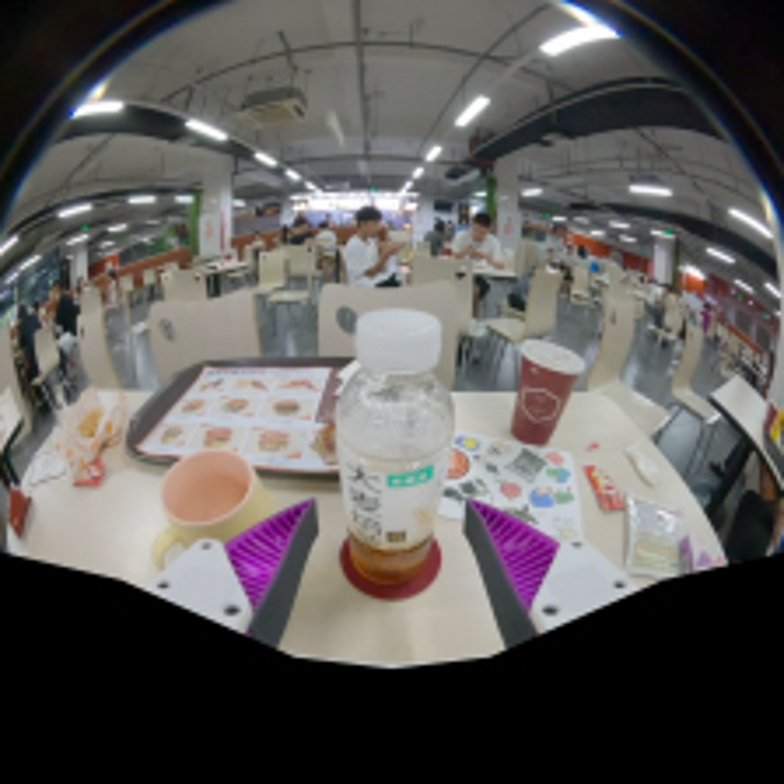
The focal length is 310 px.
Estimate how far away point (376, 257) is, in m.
2.345
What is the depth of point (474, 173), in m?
5.890
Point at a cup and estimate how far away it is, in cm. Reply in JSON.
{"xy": [547, 372], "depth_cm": 32.7}
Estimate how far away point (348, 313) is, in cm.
68.5
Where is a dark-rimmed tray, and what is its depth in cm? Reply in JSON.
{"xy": [148, 418], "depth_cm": 36.8}
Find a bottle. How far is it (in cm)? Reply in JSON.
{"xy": [397, 421], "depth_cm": 14.1}
